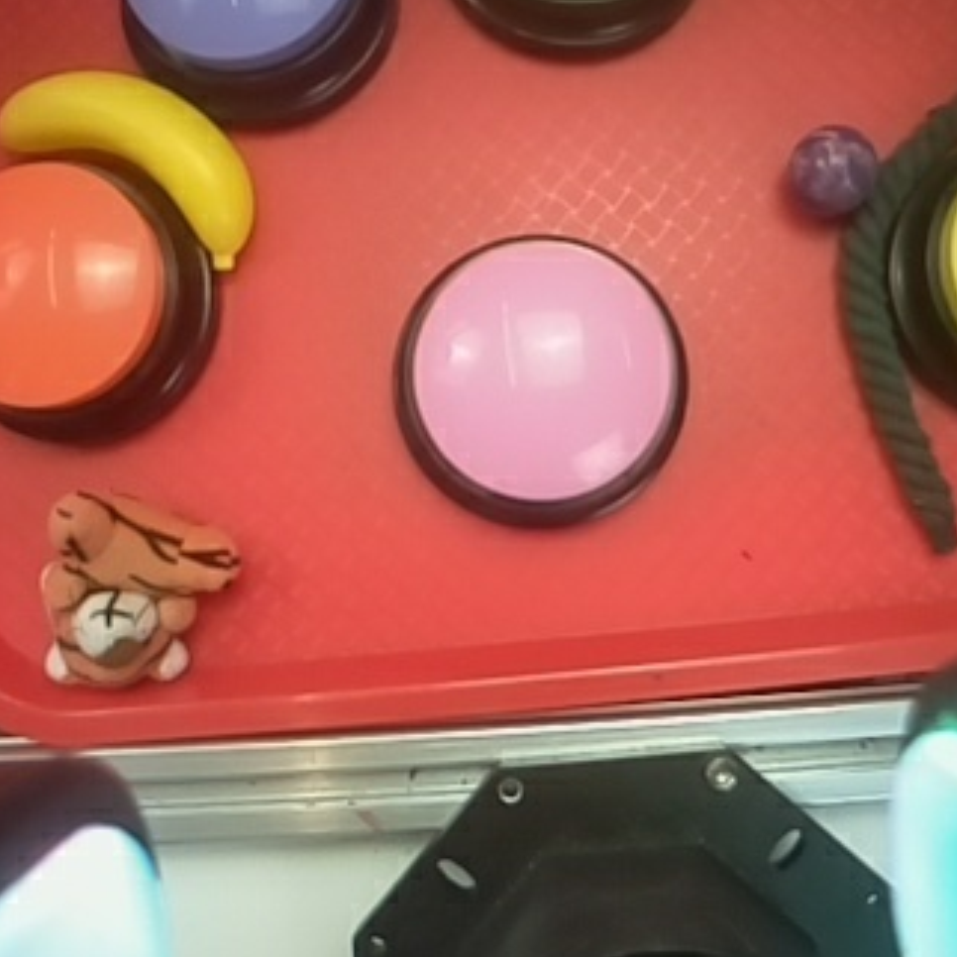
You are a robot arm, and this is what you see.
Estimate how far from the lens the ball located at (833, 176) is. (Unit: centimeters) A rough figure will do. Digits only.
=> 29
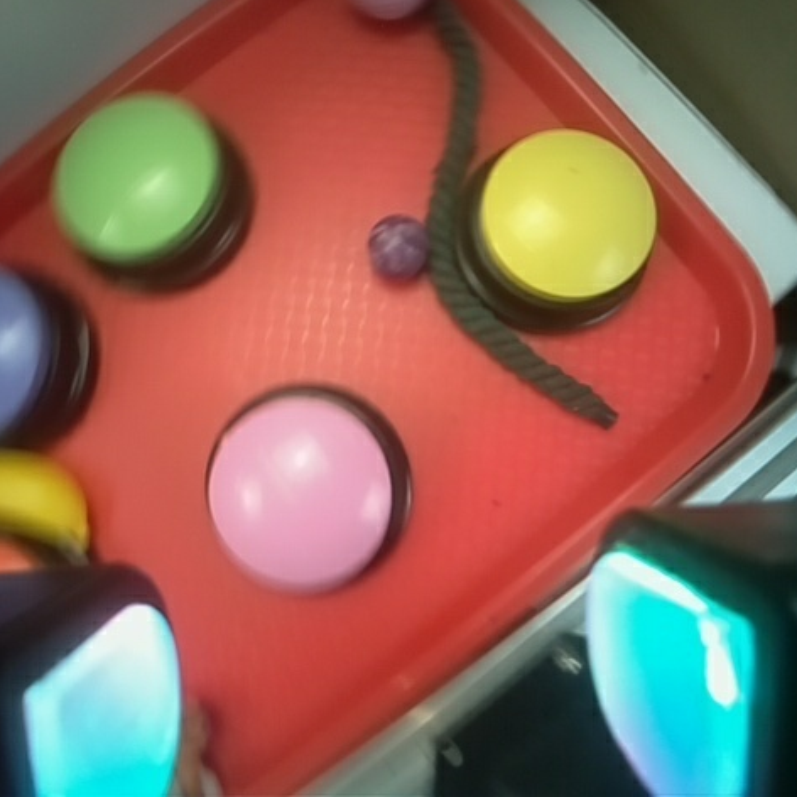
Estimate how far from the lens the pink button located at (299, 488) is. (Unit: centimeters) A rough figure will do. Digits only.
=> 22
